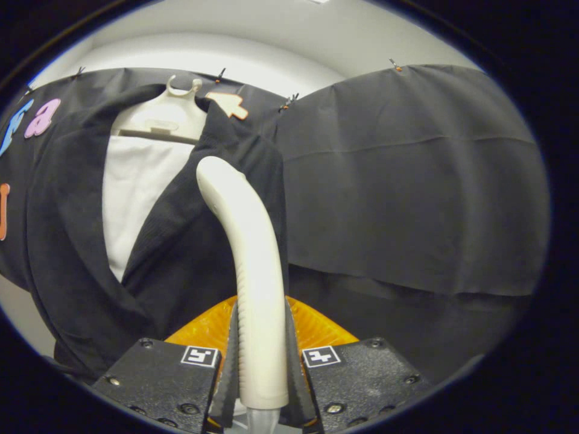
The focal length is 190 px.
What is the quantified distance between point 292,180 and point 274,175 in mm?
391

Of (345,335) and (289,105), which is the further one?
(289,105)

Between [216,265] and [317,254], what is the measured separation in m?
0.356

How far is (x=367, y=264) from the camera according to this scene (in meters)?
0.421

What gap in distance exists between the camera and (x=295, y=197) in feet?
2.034

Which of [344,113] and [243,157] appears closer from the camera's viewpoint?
[243,157]

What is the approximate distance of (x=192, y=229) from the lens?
17.8 cm

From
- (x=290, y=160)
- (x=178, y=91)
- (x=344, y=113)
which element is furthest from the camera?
(x=290, y=160)

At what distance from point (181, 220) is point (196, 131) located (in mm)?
140

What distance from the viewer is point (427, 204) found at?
1.083 feet

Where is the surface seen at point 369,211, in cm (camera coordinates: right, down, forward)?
(19.0, -1.4, 43.4)

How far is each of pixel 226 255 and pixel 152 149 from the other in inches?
6.41

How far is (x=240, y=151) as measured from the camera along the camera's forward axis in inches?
8.67

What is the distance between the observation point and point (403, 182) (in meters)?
0.375

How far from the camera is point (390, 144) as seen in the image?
0.398 metres

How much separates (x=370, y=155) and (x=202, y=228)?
43.7 cm

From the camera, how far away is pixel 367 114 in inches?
17.47

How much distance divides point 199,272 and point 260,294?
0.373 ft

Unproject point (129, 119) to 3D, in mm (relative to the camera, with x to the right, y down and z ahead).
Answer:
(-195, -147, 148)

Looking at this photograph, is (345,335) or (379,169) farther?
(379,169)

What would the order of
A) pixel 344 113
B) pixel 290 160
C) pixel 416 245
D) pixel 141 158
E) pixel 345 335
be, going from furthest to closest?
pixel 290 160, pixel 344 113, pixel 416 245, pixel 141 158, pixel 345 335

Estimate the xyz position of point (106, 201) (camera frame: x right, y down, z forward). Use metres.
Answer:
(-0.186, -0.020, 0.132)

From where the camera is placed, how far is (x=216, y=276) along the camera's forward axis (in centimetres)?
19.3
